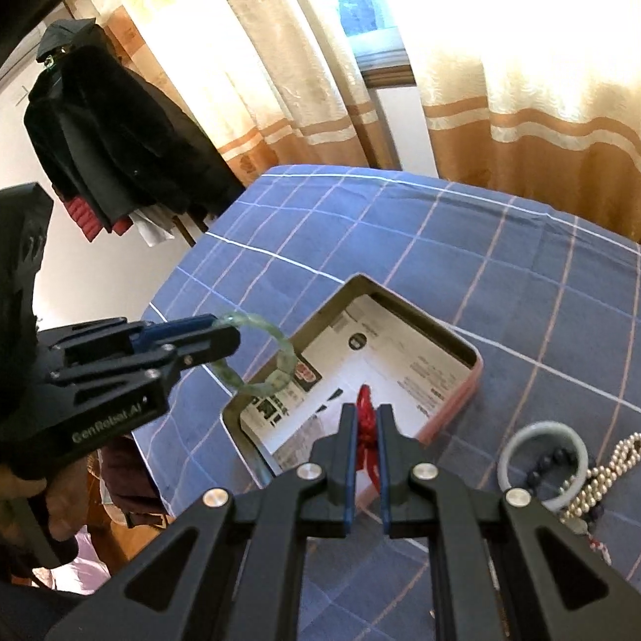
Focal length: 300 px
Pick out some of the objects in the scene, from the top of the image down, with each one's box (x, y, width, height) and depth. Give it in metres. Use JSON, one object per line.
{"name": "pink rectangular box", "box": [221, 274, 262, 231], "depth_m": 0.260}
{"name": "black bead bracelet", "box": [526, 447, 78, 79], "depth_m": 0.186}

